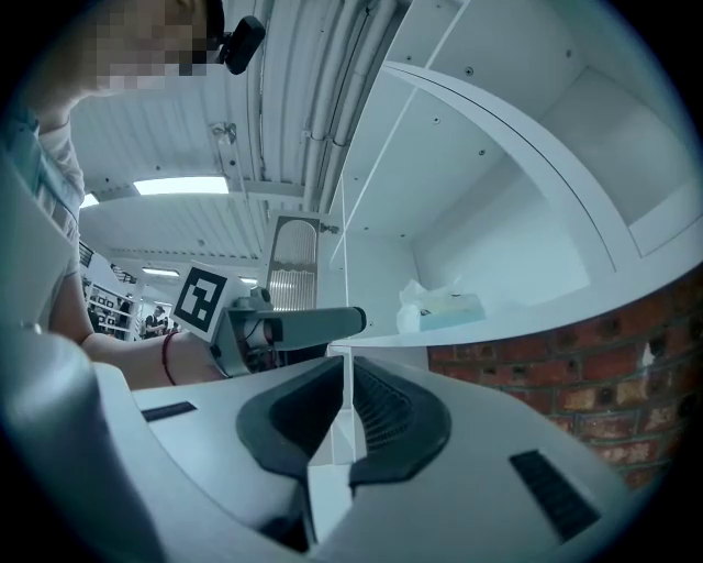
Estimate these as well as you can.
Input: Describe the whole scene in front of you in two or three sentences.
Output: A gripper with dark, ridged jaws is in the foreground, near a white shelving unit with a pack of tissues in it and a brick-patterned surface below. On the left, a person with a red band on the wrist is beside a device bearing a black-and-white square marker. Behind them is a large room with a corrugated white ceiling, pipes and bright lights.
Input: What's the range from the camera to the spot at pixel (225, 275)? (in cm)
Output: 12.8
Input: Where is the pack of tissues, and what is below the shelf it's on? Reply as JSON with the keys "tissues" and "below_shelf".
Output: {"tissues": "on the white shelf", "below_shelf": "a red brick-patterned surface"}
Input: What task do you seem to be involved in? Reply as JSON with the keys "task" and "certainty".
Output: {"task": "handling something at a white shelf, possibly the pack of tissues", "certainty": "low"}
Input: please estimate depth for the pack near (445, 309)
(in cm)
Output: 24.6
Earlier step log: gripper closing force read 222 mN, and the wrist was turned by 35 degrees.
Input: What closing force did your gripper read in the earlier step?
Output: My gripper's closing force read 222 mN.
